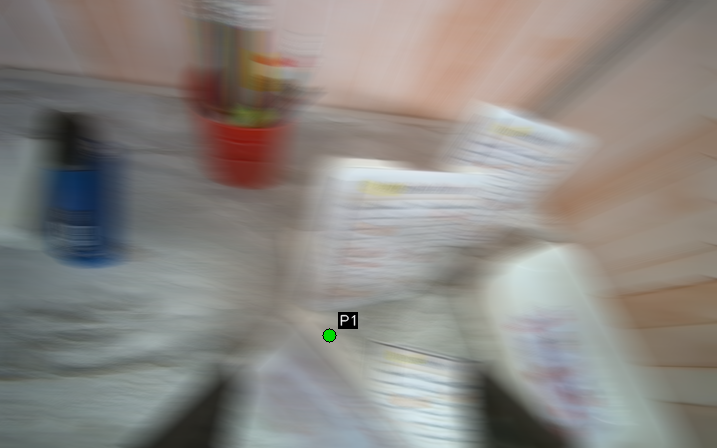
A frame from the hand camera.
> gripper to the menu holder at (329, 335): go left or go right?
Left.
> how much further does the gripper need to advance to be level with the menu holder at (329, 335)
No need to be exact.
About 1 in.
